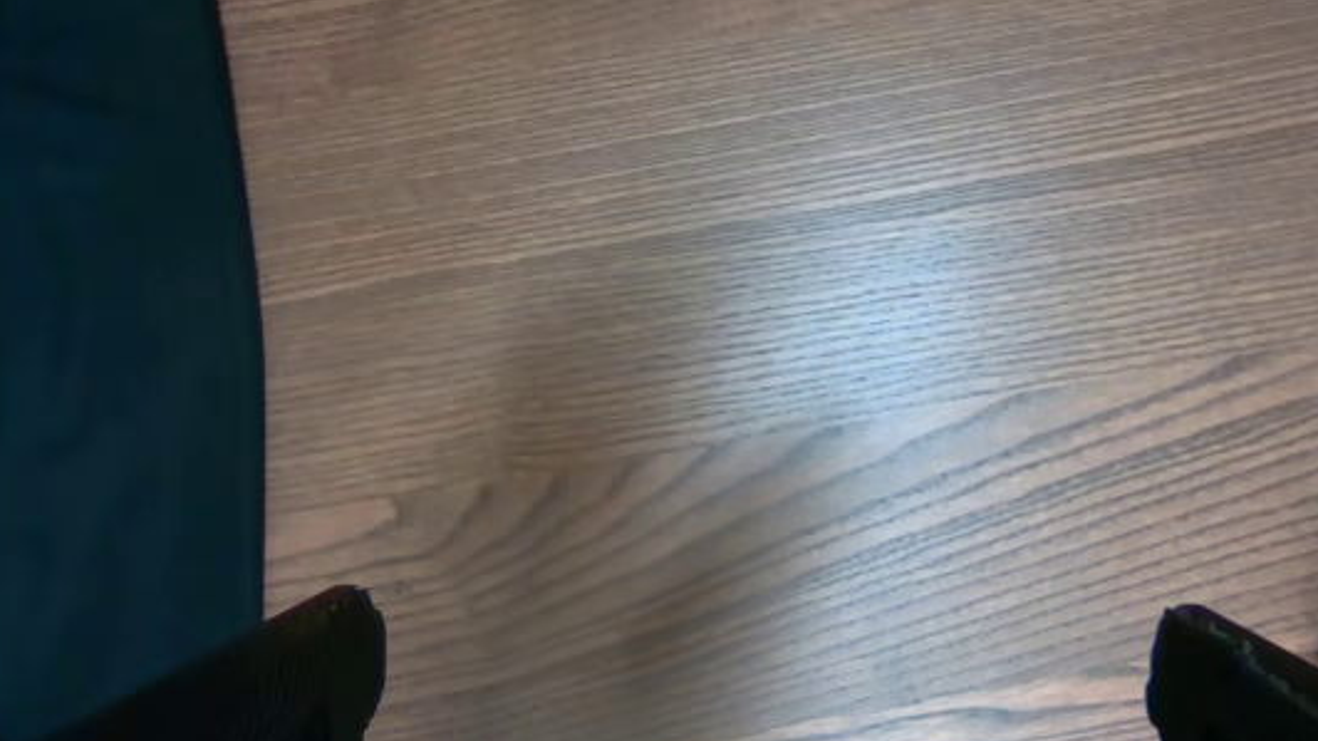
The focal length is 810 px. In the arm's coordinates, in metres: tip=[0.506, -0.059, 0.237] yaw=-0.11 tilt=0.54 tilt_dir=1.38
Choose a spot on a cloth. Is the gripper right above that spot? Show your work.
Cloth: pixel (117, 286)
Going straight down, the gripper lands at: (741, 477)
Gap right in the image ≈ -0.253 m
Gap up in the image ≈ 0.074 m
Image right, in the arm's axes = (cos(yaw), sin(yaw)) = (cos(-0.11), sin(-0.11)) = (0.994, -0.110)
Image up, in the arm's axes = (-sin(yaw), cos(yaw)) = (0.110, 0.994)
Move = gap right · image right + gap up · image up = -0.253 · (0.994, -0.110) + 0.074 · (0.110, 0.994) = (-0.243, 0.101) m
Target = tip + move = (0.506, -0.059) + (-0.243, 0.101) = (0.263, 0.042) m
Length of the move = √((-0.243)² + 0.101²) = 0.263 m
Lined up (within 0.02 m)? 0.263 ≥ 0.02, so no
